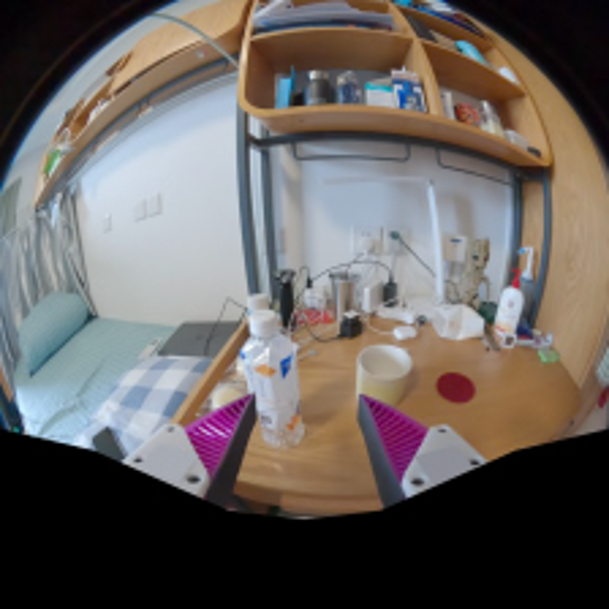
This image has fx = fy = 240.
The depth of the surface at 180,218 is 739 mm.
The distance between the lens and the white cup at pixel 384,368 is 396 mm.
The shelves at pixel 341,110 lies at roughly 332 mm from the camera.
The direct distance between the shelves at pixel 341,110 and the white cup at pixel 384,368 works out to 492 mm.
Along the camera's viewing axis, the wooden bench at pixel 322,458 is 278 mm out.
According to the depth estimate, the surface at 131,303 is 934 mm from the camera.
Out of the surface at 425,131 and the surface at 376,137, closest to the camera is the surface at 425,131.
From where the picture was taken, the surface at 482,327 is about 475 mm away.
